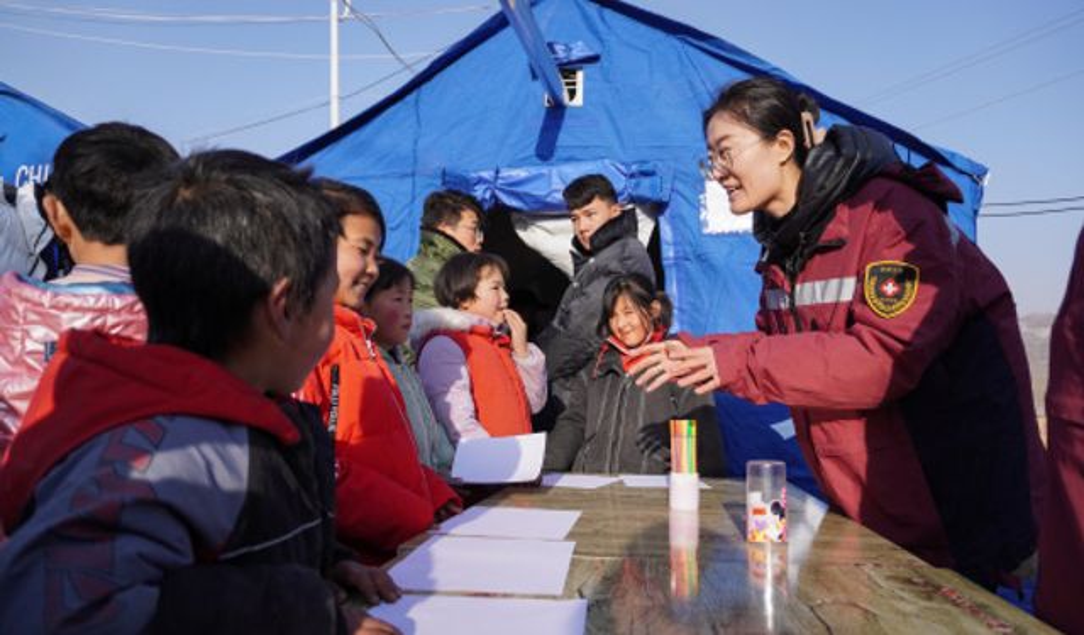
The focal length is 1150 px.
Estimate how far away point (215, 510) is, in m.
1.170
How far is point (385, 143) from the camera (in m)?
4.742
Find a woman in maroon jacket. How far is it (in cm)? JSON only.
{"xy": [871, 337], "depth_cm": 188.1}
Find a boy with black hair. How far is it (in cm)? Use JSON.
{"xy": [590, 276], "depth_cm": 369.7}
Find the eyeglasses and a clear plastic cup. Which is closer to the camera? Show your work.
Eyeglasses: at (722, 161), depth ≈ 215.5 cm
Clear plastic cup: at (766, 502), depth ≈ 173.0 cm
Compare the depths: 173.0 < 215.5
Closer to the camera: clear plastic cup
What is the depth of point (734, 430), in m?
4.100
